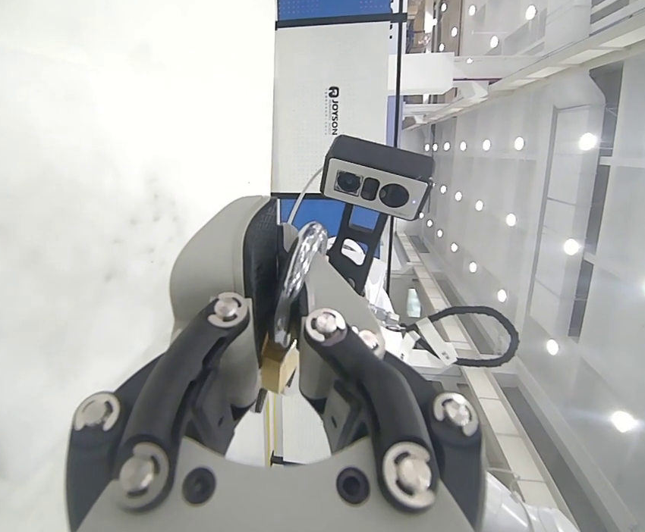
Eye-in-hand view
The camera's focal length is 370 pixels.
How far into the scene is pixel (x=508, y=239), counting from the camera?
565 centimetres.
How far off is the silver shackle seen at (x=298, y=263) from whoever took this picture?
11 centimetres.
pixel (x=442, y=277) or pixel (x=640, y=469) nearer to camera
Pixel (x=640, y=469).
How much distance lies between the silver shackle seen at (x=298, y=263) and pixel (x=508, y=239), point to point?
620 centimetres.
